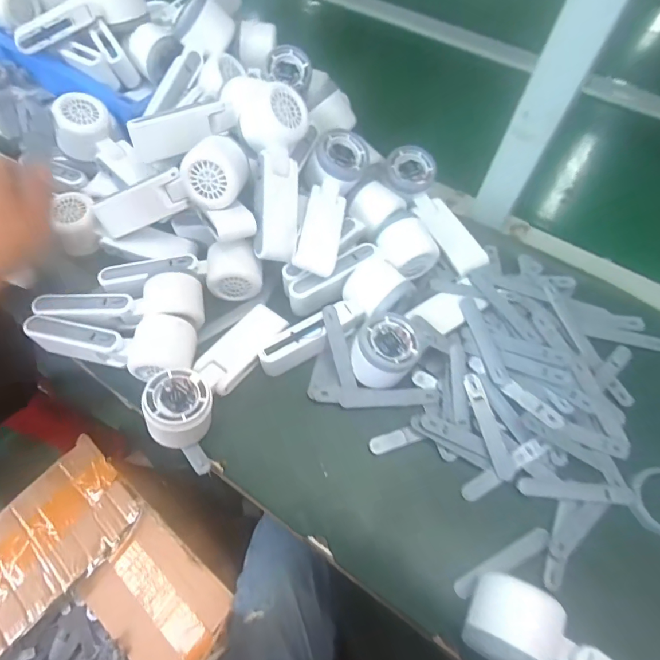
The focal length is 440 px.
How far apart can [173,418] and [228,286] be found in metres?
0.16

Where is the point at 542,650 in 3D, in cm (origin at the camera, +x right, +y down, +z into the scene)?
(14.6, 22.4, 31.2)

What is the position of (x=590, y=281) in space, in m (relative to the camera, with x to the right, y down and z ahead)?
(0.275, -0.050, 0.502)

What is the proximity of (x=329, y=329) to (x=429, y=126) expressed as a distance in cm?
107.6

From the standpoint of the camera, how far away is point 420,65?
120.8cm

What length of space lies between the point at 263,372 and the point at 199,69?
356 millimetres

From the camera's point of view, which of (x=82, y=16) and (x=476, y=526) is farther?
(x=82, y=16)

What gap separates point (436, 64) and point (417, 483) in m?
1.13

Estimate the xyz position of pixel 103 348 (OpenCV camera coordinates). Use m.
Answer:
(-0.212, 0.018, 0.389)

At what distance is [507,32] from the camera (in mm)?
948

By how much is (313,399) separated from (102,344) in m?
0.20

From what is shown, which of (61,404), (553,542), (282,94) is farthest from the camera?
(61,404)

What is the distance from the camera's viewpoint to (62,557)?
529 millimetres

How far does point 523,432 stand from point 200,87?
0.49 m

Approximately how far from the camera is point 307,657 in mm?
456

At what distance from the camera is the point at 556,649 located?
1.019 feet

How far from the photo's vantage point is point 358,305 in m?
0.44

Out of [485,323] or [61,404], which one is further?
[61,404]

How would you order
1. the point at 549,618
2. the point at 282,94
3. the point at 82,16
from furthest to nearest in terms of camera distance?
1. the point at 82,16
2. the point at 282,94
3. the point at 549,618

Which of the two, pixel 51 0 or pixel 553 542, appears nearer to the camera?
pixel 553 542

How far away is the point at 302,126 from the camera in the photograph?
17.37 inches

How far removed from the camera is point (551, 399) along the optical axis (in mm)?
418

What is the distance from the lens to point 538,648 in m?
0.31
